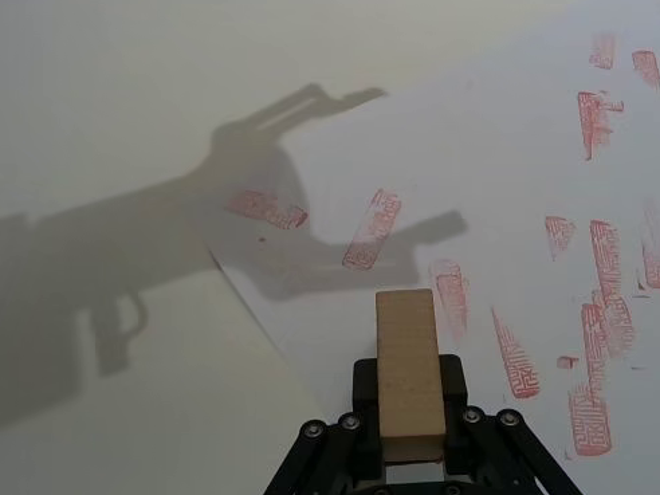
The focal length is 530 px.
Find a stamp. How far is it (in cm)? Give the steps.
Pixel: (378, 219)
Edge pixels: (355, 268), (391, 193)
Apparent size = sqrt((391 - 355)^2 + (268 - 193)^2) = 83 px
Physical size ≈ 3.6 cm
Distance = focal length * physical size / apparent size = 530 * 3.6 / 83 = 23.0 cm
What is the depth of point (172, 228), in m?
0.226
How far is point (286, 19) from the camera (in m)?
0.272
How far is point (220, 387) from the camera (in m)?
0.198
